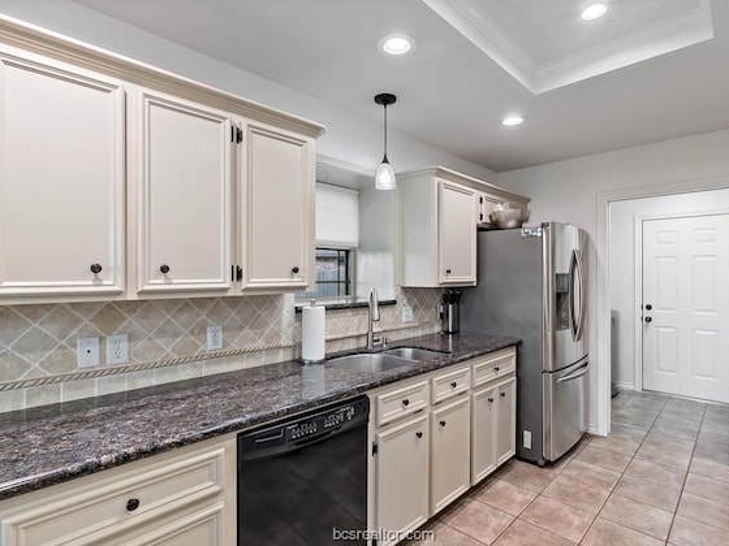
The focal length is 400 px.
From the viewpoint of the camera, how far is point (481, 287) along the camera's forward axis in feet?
10.8

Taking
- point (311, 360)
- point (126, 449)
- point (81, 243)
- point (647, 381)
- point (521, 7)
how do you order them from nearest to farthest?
point (126, 449) < point (81, 243) < point (521, 7) < point (311, 360) < point (647, 381)

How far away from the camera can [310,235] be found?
6.85 feet

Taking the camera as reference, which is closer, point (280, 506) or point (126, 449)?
point (126, 449)

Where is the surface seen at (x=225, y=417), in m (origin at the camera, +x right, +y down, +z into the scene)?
(-0.49, 0.52, 1.45)

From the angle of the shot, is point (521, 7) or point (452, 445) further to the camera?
point (452, 445)

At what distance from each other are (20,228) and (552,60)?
2.59 m

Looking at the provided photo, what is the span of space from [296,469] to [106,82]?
1610mm

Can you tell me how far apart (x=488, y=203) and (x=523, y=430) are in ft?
6.17

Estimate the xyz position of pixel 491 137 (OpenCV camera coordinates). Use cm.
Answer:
(103, -110, 318)

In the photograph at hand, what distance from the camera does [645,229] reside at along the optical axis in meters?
4.64

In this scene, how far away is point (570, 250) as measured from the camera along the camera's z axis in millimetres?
3152

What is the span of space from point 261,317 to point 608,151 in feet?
10.9

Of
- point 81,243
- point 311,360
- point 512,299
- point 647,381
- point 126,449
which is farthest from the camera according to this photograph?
point 647,381

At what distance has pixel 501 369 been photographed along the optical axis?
2.87 meters

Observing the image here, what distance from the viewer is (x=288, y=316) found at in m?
2.36

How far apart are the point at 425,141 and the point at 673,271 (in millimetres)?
3458

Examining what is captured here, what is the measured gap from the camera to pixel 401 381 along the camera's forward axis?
2.08 m

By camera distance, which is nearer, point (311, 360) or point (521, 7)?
point (521, 7)

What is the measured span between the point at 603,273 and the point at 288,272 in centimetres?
298

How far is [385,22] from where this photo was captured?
1.76 m

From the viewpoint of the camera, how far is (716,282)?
4201 millimetres

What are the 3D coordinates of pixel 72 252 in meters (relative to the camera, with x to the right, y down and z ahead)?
(-0.99, -0.07, 1.42)
